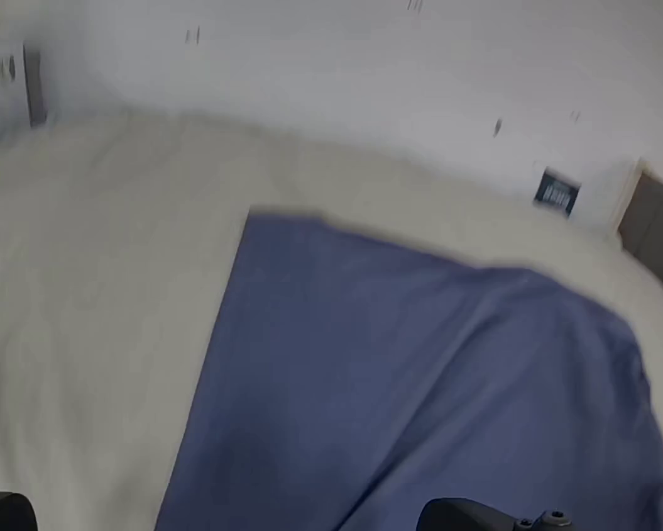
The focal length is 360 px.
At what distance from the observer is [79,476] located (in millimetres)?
152

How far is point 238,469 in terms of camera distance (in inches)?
7.71

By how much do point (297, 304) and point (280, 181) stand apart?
0.32 metres

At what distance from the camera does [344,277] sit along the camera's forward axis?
1.302 ft

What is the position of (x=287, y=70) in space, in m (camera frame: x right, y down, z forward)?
(-0.099, -0.601, 1.009)

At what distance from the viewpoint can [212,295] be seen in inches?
12.64

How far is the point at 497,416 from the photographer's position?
0.29 meters

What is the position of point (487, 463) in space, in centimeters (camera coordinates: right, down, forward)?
(13.8, 15.0, 25.2)

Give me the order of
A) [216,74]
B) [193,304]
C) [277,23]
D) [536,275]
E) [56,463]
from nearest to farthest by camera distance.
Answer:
[56,463], [193,304], [536,275], [277,23], [216,74]

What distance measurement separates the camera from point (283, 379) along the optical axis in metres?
0.27

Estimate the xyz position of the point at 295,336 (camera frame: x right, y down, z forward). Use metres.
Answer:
(-0.030, 0.062, 0.306)

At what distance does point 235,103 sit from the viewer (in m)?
1.06

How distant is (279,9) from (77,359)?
3.585 feet

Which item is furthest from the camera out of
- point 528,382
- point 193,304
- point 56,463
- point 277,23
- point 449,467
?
point 277,23

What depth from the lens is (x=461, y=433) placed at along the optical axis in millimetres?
270

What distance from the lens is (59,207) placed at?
393 mm

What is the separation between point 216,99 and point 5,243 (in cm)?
90.0

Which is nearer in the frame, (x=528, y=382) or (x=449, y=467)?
(x=449, y=467)

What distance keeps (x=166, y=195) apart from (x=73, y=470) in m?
0.40

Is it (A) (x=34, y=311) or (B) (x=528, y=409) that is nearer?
(A) (x=34, y=311)

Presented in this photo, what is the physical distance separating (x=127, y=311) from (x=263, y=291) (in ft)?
0.43

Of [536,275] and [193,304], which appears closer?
[193,304]

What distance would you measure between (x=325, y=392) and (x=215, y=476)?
108 mm
